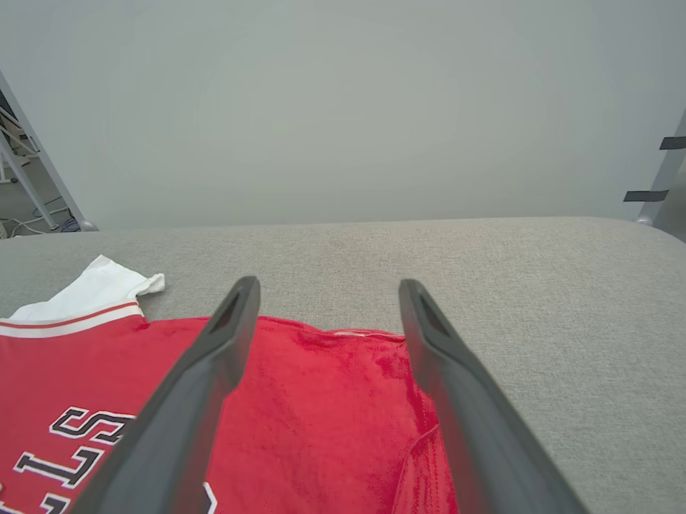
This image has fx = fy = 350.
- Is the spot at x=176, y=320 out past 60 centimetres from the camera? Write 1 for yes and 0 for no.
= 0
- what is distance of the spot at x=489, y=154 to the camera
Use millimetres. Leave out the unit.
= 604
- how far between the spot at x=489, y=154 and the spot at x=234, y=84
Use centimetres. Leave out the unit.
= 44.7
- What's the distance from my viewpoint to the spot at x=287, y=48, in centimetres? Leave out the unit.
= 53.6
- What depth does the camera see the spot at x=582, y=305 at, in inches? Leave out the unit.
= 12.5
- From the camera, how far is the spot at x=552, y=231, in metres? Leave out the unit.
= 0.424
